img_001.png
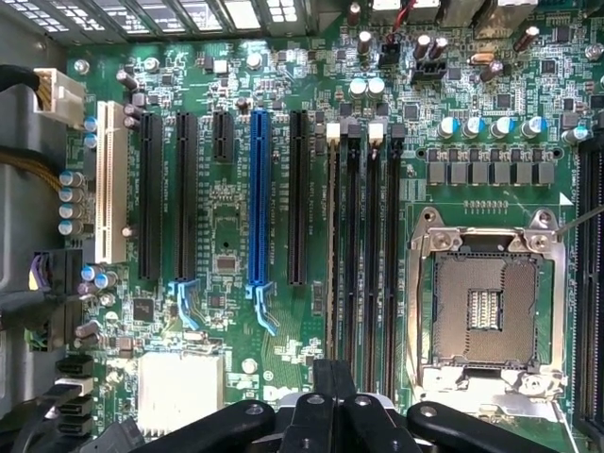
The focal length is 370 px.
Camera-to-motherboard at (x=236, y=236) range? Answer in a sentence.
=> In this image, the depth of the motherboard at (x=236, y=236) is roughly 8.0 in.
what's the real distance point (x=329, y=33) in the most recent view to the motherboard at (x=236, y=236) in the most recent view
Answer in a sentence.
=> distance from point (x=329, y=33) in the most recent view to the motherboard at (x=236, y=236) in the most recent view is roughly 4.7 in
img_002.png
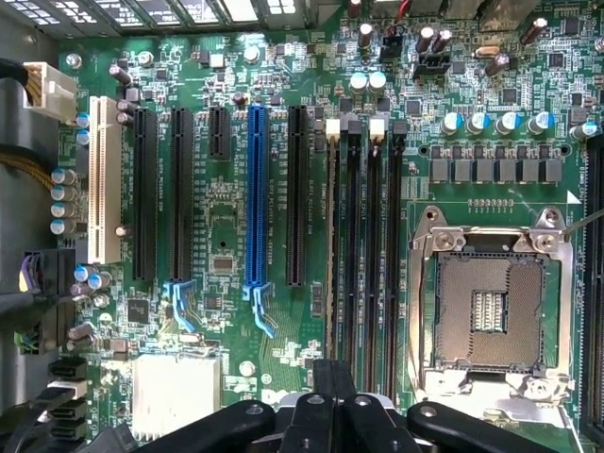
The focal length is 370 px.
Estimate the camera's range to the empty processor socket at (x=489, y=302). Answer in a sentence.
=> Measured from the camera, the empty processor socket at (x=489, y=302) is 7.2 in away.
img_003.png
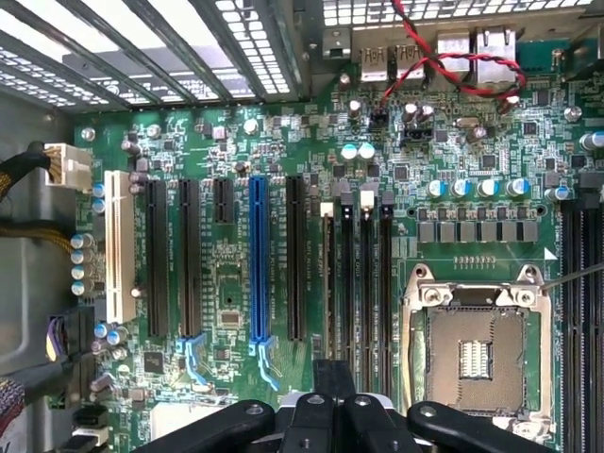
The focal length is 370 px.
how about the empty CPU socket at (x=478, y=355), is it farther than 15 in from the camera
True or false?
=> false
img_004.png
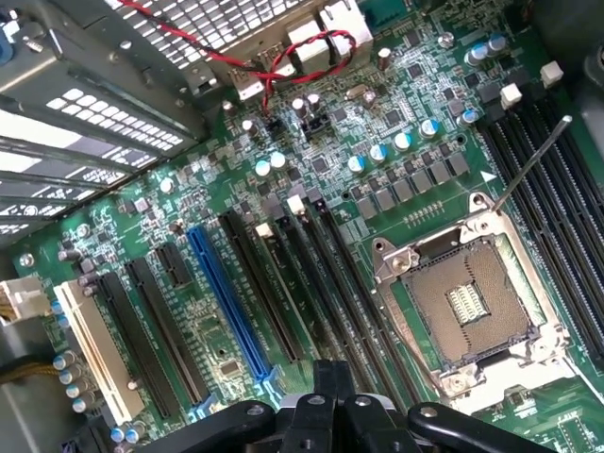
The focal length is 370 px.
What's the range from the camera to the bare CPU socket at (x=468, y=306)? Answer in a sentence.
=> Relative to the camera, the bare CPU socket at (x=468, y=306) sits at a depth of 7.8 in.
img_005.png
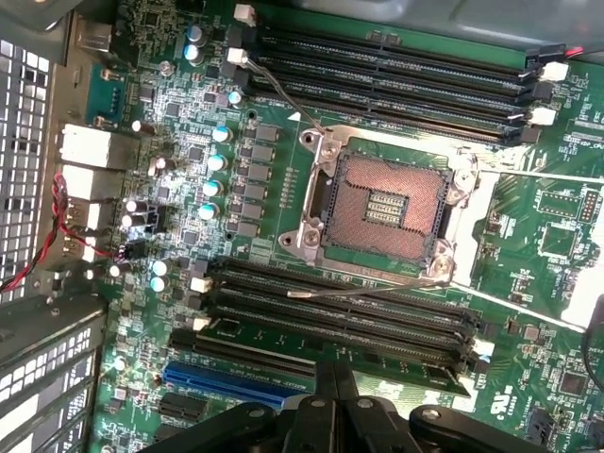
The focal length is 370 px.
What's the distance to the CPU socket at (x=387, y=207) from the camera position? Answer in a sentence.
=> The CPU socket at (x=387, y=207) sits 7.8 in from the camera.
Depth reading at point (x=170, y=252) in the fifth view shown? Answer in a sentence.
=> The depth of point (x=170, y=252) in the fifth view shown is 8.3 in.
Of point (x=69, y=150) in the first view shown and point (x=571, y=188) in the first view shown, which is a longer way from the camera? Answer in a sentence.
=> Between point (x=69, y=150) in the first view shown and point (x=571, y=188) in the first view shown, the more distant from the lens is point (x=69, y=150) in the first view shown.
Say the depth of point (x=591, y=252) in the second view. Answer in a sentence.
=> Point (x=591, y=252) in the second view has a depth from the camera of 6.9 in.
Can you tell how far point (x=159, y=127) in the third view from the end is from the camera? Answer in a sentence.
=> The picture puts point (x=159, y=127) in the third view from the end at a depth of 8.6 in.
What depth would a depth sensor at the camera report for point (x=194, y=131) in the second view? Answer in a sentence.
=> The distance between the lens and point (x=194, y=131) in the second view is 7.8 in.
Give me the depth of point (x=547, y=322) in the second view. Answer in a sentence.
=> Measured from the camera, point (x=547, y=322) in the second view is 7.1 in away.
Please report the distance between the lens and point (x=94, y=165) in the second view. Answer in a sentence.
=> Looking through the camera, point (x=94, y=165) in the second view is about 7.4 in away.
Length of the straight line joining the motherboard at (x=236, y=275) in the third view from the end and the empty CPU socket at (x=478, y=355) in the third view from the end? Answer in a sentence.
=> A straight line from the motherboard at (x=236, y=275) in the third view from the end to the empty CPU socket at (x=478, y=355) in the third view from the end would be 5.5 in long.
